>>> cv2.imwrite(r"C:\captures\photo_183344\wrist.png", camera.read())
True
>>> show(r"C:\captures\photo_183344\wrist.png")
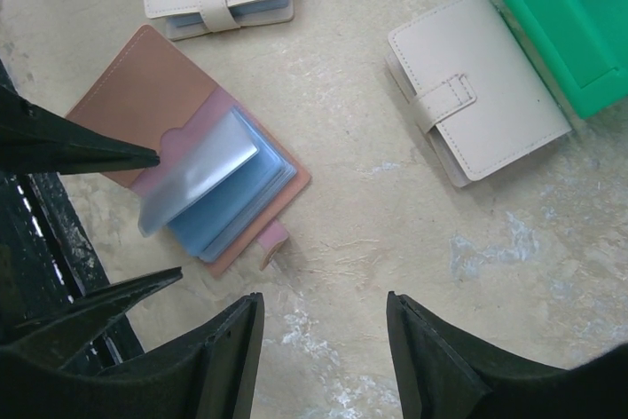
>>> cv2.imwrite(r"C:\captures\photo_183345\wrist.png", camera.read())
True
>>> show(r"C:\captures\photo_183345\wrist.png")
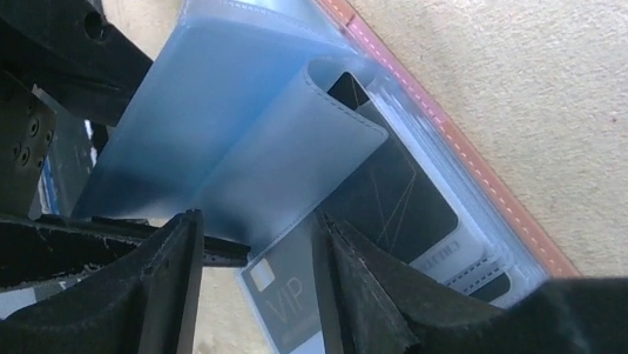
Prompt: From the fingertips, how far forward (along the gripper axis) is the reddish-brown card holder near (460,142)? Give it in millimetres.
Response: 14 mm

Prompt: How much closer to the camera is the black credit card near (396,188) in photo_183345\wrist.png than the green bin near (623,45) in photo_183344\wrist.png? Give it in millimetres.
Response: 66 mm

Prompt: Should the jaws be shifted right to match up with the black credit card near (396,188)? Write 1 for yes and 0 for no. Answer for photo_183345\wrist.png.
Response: 1

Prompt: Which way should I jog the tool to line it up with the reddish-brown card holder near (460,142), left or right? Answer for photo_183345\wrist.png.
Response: Right

